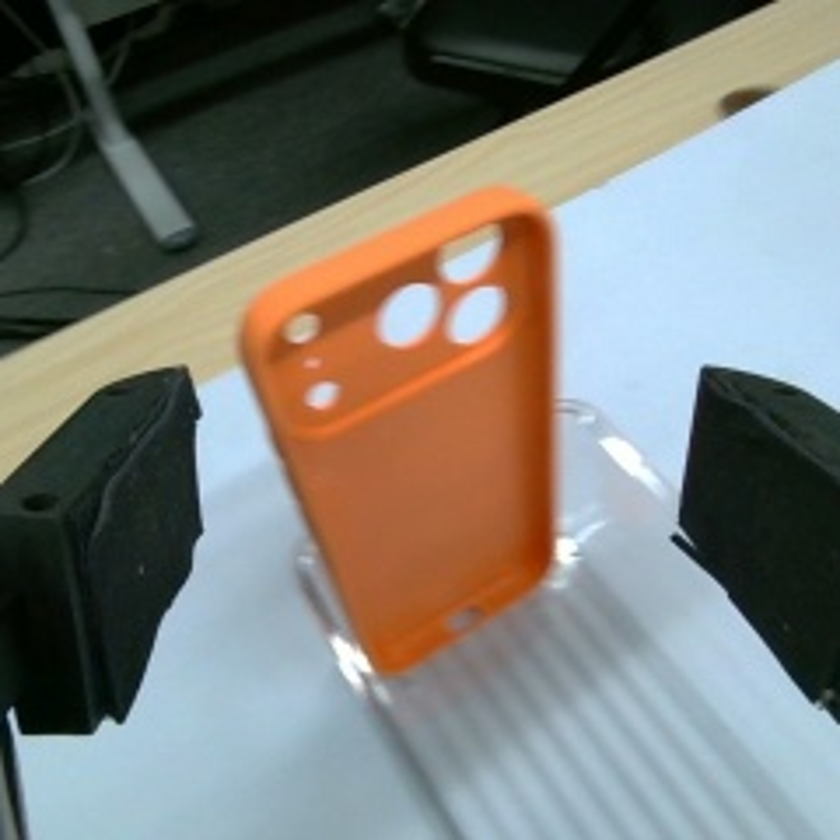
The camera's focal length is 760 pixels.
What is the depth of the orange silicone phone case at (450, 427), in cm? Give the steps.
Actual size ~ 7.4 cm
Edges: (295, 493), (550, 385)
Size in pixels = sqrt((550 - 295)**2 + (493 - 385)**2) = 277 px
Distance = focal length * actual size / size in pixels = 760 * 7.4 / 277 = 20.3 cm
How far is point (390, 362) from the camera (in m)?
0.18
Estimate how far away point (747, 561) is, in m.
0.09
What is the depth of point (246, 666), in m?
0.26
